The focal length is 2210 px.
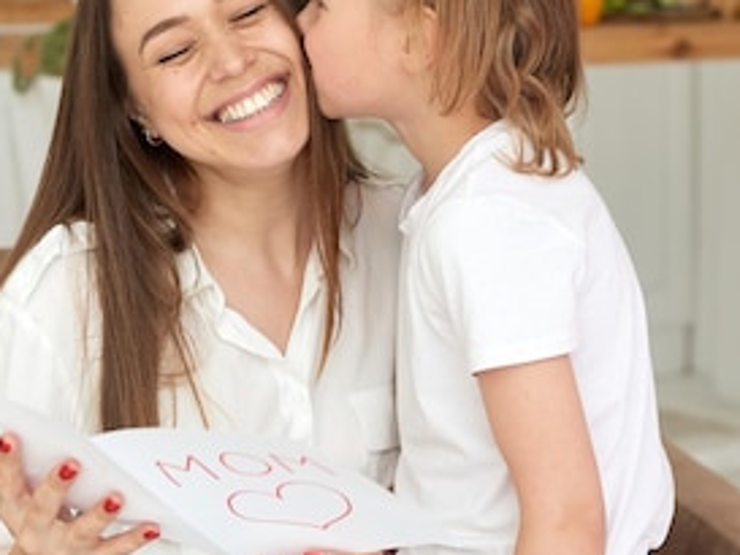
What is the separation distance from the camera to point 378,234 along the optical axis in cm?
195

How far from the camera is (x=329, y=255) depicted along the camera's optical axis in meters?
1.89

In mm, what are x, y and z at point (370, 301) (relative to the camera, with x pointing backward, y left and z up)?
(-1915, 0, -21)

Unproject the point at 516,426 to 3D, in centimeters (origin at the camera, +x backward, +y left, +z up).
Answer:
(-153, -10, -10)

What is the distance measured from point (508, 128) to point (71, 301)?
1.35 ft

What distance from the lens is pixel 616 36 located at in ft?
12.2

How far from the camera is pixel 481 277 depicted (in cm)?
154

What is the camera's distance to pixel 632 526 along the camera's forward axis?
5.54ft

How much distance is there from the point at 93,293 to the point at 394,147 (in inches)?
102

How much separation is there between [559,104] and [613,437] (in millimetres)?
251

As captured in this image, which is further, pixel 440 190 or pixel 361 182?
pixel 361 182

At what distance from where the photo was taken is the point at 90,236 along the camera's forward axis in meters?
1.83

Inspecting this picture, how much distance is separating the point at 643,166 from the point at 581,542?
3.69m

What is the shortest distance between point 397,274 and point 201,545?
430 mm

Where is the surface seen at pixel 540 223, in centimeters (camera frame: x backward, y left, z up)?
(-157, -12, 4)

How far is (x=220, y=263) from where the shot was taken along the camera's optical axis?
1.90m

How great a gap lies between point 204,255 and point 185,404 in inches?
5.1

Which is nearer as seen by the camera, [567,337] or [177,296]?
[567,337]

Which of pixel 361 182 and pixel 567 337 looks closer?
pixel 567 337

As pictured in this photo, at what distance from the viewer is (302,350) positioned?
188 cm

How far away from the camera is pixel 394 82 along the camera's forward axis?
1.66 m
